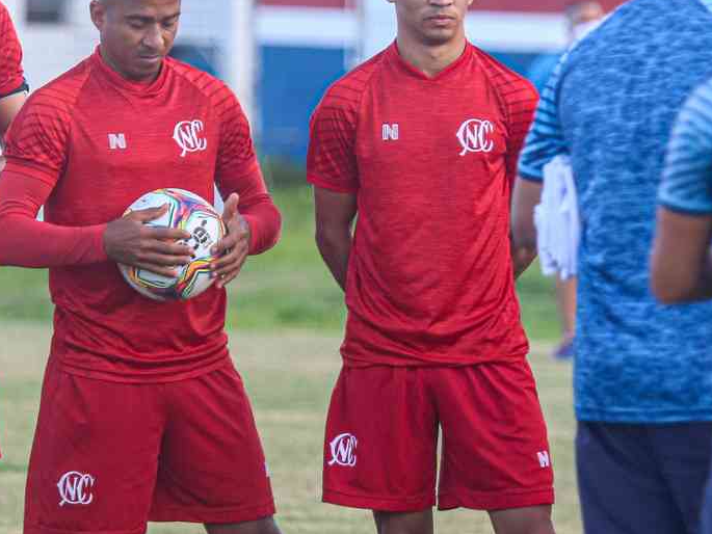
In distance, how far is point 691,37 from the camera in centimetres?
1004

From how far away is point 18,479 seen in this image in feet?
81.5

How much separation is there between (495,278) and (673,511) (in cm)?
319

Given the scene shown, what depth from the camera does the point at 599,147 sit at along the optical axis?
1018cm

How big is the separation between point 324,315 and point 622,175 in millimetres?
34324

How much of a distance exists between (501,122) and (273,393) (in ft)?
59.3

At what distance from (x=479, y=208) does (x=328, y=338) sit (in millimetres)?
26972

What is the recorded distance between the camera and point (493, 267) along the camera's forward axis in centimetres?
1342

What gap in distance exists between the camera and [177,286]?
13002 millimetres

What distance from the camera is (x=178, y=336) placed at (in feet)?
43.5

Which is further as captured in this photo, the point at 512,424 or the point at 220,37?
the point at 220,37

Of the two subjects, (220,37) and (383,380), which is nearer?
(383,380)

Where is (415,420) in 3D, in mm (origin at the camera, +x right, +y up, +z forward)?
(178, -459, 13246)

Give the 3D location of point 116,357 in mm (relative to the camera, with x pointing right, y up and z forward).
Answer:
(-712, -271, 13188)

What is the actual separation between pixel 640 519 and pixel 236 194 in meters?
3.74

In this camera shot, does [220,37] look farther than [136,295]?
Yes

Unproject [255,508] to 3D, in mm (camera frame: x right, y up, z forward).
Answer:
(-302, -725, 13275)

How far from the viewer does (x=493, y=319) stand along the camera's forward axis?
1337 centimetres

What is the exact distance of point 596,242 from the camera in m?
10.2

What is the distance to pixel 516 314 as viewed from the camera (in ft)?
45.3

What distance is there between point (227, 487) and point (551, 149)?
2752mm
